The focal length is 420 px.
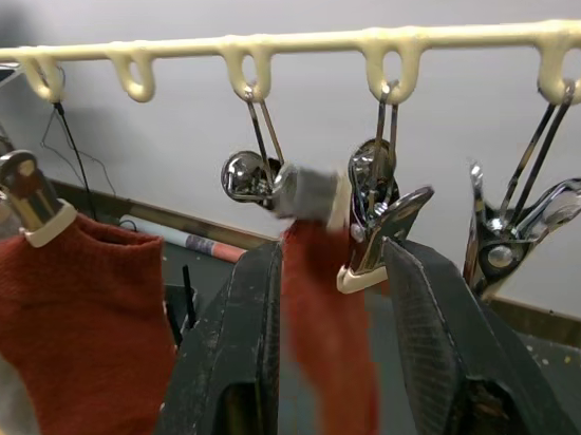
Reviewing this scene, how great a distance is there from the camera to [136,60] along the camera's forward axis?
138 millimetres

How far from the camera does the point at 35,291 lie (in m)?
0.201

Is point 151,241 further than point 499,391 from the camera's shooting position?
Yes

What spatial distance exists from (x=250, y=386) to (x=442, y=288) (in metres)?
0.038

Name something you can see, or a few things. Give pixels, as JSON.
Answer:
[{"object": "clip", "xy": [376, 231]}, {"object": "rust-red sock", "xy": [322, 347]}]

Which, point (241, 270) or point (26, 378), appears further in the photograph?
point (26, 378)

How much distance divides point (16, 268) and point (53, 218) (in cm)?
3.1

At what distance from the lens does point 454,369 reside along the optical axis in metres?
0.062

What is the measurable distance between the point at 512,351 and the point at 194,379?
0.049 meters

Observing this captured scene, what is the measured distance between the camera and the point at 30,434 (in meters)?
0.257

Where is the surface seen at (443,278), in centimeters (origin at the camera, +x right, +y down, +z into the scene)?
(2.9, 1.1, 7.7)

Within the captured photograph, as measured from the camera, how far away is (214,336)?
69mm

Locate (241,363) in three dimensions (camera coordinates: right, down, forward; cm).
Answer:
(-0.8, 2.2, 6.4)

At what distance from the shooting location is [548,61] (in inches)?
4.79

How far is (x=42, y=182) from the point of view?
0.590 feet

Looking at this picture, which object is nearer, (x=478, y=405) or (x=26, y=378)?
(x=478, y=405)

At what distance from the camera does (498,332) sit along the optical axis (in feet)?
0.216
